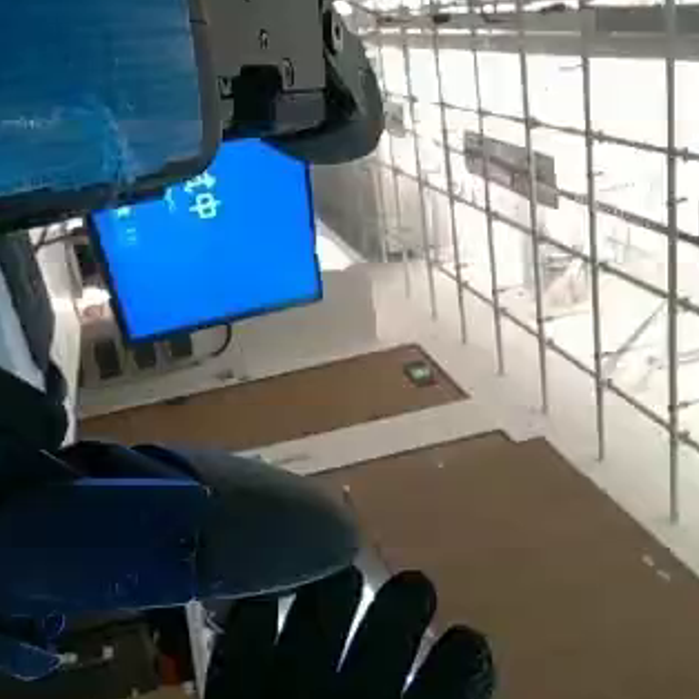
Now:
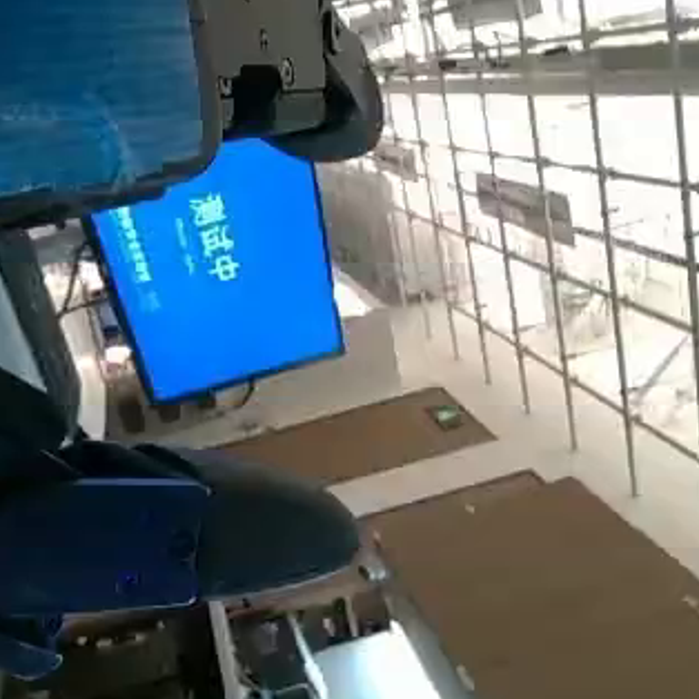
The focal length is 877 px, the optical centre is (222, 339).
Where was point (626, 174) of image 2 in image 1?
[614, 138]
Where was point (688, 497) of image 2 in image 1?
[654, 462]
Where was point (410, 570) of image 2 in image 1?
[378, 521]
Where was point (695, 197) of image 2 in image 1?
[681, 163]
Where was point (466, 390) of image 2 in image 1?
[441, 348]
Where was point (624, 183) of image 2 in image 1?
[611, 147]
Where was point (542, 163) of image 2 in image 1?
[530, 124]
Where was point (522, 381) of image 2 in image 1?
[497, 342]
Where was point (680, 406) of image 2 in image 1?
[651, 372]
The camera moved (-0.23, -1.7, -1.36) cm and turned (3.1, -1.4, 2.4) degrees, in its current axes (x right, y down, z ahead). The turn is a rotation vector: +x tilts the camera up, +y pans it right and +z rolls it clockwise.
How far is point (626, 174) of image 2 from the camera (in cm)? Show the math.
Same point in image 1: (614, 138)
Lens distortion: small
Corrected for the turn = (614, 138) rotated by (-3.1, 1.4, -2.4) degrees = (628, 169)
Shift in y = 169 - 174 = -5 px, too small to triangulate
Estimated depth ≈ 339.7 cm
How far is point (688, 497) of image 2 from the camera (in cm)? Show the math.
Same point in image 1: (654, 462)
Lens distortion: small
Corrected for the turn = (654, 462) rotated by (-3.1, 1.4, -2.4) degrees = (691, 494)
Shift in x = 691 - 688 = 3 px, too small to triangulate
Estimated depth ≈ 353.1 cm
